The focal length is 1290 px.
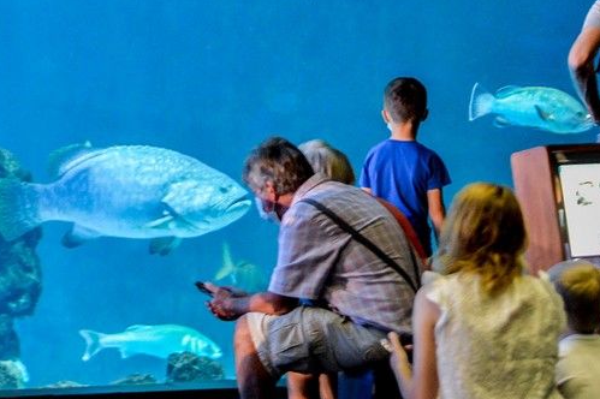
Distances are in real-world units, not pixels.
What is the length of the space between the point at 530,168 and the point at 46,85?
3561 cm

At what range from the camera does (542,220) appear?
383 centimetres

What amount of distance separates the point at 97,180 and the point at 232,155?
17.8 meters

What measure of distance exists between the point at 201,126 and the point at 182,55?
3.48 meters

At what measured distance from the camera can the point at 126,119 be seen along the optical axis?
3332cm

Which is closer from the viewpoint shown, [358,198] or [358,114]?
[358,198]

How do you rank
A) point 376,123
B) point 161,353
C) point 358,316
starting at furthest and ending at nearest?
point 376,123
point 161,353
point 358,316

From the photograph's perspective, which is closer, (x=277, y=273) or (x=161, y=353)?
(x=277, y=273)

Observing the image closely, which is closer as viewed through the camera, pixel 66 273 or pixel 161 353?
pixel 161 353

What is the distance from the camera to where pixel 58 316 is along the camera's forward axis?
3209cm

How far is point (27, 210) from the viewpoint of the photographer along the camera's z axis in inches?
423

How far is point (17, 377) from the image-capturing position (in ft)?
38.5

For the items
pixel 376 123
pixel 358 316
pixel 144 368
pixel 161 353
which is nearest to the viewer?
pixel 358 316

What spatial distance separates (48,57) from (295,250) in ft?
114

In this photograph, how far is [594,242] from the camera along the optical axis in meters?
3.76

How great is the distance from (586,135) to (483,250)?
48.3ft

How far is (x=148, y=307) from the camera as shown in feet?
88.7

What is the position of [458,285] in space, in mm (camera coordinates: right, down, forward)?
(361, 196, 2936)

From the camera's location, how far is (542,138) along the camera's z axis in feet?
77.2

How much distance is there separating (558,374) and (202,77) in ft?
110

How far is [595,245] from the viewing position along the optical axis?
148 inches

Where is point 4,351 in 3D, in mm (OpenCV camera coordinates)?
(-3575, 1835, 16137)

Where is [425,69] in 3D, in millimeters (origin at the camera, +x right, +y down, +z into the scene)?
(2875, -3002, 29540)
